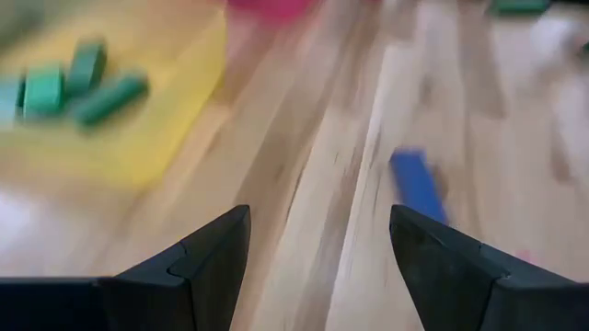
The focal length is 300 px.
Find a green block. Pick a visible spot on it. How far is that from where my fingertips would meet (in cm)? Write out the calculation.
Where the fingertips would meet: pixel (324, 220), depth: about 11.0 cm
Green block: pixel (127, 86), depth: about 28.0 cm
Forward = object depth - fingertip depth = 28.0 - 11.0 = 17.0 cm
Right of the fingertips: about -17.0 cm
Down from the fingertips: about -9.6 cm
Total distance = sqrt(forward^2 + right^2 + down^2) = sqrt(17.0^2 + (-17.0)^2 + (-9.6)^2) = 25.9 cm
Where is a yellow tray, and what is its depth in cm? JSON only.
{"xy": [164, 35], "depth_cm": 32.9}
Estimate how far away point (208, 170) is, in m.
0.248
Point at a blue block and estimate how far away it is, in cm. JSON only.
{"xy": [414, 177], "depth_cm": 23.3}
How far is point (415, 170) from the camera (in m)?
0.236
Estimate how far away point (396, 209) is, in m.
0.103
